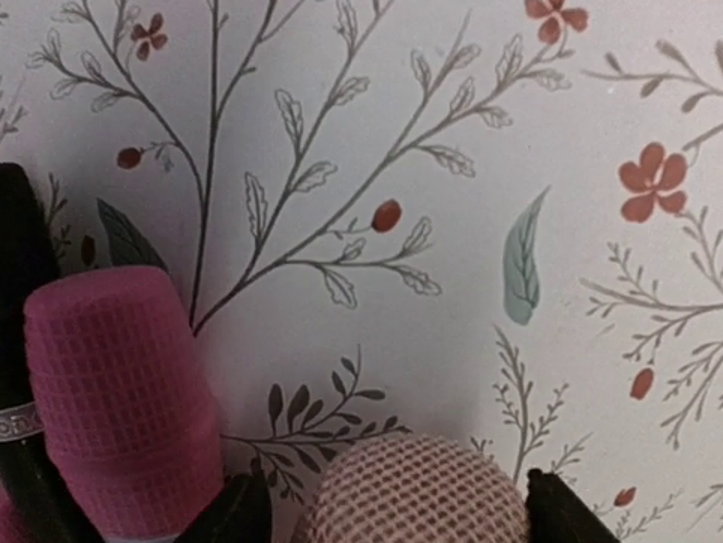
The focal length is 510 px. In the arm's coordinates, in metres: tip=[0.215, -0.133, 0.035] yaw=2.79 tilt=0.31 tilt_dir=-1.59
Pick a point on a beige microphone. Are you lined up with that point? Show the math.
Beige microphone: pixel (414, 524)
Spot straight below the gripper: (395, 499)
Gap right in the image ~ 0.005 m
Gap up in the image ~ 0.009 m (as if seen from straight overhead; perspective puts the point's pixel below the landing spot)
Image right, in the arm's axes = (cos(yaw), sin(yaw)) = (cos(2.79), sin(2.79)) = (-0.939, 0.344)
Image up, in the arm's axes = (-sin(yaw), cos(yaw)) = (-0.344, -0.939)
Move = gap right * image right + gap up * image up = 0.005 * (-0.939, 0.344) + 0.009 * (-0.344, -0.939) = (-0.008, -0.007) m
New position = tip + move = (0.215, -0.133) + (-0.008, -0.007) = (0.207, -0.140) m
Distance to move = sqrt((-0.008)**2 + (-0.007)**2) = 0.011 m
Lined up (within 0.02 m)? 0.011 < 0.02, so yes
